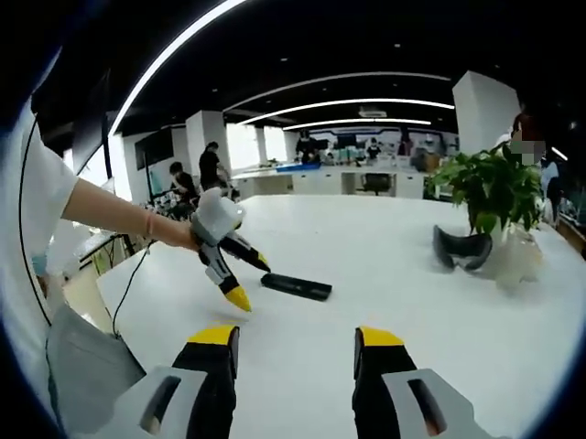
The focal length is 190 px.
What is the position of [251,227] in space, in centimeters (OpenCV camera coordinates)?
(-16.7, -2.5, 75.2)

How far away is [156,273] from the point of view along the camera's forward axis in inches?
18.76

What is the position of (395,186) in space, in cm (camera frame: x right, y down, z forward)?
(134.7, -63.3, 226.7)

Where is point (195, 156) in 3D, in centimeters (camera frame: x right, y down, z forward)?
(-192.9, -151.3, 323.9)

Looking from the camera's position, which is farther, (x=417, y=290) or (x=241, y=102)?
(x=241, y=102)

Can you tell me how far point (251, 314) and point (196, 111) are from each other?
4.164 metres

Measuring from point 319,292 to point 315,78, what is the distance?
3.591 m

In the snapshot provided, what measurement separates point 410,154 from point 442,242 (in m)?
2.816

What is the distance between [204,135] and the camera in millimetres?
2994

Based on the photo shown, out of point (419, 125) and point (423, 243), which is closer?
point (423, 243)

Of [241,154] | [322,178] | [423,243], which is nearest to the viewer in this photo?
[423,243]

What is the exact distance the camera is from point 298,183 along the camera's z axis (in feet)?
8.768

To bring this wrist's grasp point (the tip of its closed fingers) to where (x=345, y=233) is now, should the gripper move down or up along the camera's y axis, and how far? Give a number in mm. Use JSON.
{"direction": "up", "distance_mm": 55}

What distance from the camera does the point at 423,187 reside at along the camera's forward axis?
1.970 m

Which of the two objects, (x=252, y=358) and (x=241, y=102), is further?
(x=241, y=102)

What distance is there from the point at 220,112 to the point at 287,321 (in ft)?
13.426

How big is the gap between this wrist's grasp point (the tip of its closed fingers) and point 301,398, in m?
0.154

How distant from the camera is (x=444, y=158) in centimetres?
170.6

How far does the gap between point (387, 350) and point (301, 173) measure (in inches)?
105.74

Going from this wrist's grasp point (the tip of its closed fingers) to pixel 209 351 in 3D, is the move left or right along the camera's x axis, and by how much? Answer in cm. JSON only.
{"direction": "left", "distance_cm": 5.1}

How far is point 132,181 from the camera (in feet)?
8.600

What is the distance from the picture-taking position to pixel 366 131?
13.546 feet

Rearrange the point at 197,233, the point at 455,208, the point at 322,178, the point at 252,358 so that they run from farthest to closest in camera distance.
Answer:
the point at 322,178 → the point at 455,208 → the point at 197,233 → the point at 252,358

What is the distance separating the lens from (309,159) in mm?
3202

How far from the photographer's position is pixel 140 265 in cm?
52.1

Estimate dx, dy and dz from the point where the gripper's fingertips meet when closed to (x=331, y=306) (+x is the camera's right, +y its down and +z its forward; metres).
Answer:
(0.057, 0.076, 0.198)

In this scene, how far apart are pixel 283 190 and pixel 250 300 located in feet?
9.540
